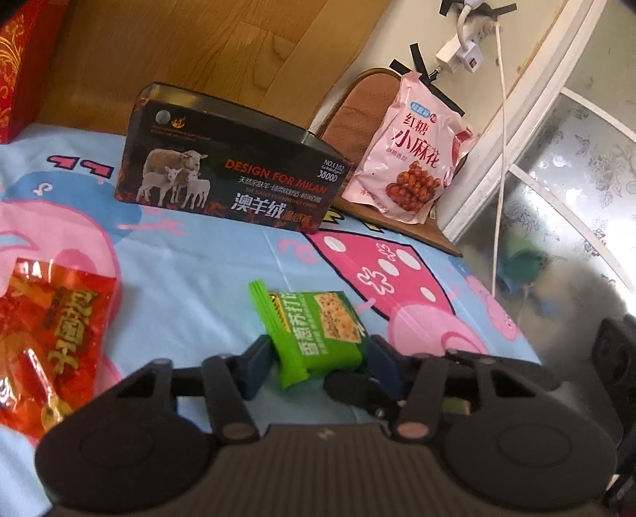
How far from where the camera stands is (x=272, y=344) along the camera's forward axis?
152mm

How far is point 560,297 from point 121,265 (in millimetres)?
731

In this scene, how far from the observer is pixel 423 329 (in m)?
0.27

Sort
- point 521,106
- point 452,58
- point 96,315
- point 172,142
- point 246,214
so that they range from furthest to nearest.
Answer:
1. point 521,106
2. point 452,58
3. point 246,214
4. point 172,142
5. point 96,315

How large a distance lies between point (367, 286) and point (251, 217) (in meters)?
0.12

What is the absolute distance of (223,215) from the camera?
0.24 metres

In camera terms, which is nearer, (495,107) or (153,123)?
(153,123)

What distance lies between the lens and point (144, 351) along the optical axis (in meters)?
0.12

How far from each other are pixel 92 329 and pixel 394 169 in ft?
1.44

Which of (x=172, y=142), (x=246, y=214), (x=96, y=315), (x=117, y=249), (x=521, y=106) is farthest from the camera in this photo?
(x=521, y=106)

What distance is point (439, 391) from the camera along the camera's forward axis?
7.5 centimetres

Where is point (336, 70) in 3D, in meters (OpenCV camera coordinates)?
(0.016, -0.301, 0.366)

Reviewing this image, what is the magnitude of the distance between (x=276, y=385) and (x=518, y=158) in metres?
0.74

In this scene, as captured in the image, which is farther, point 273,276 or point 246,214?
point 246,214

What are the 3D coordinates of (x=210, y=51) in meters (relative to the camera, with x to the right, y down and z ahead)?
(-0.150, -0.288, 0.282)

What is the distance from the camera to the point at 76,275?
11.2 centimetres

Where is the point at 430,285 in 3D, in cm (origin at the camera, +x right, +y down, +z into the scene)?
(13.4, 1.5, 36.2)

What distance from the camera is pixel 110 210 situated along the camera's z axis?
174 mm

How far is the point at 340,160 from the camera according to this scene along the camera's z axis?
259 millimetres

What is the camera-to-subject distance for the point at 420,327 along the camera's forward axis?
0.27m

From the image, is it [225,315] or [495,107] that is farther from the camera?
[495,107]

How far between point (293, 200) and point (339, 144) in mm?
251

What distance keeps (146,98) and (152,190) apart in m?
0.07
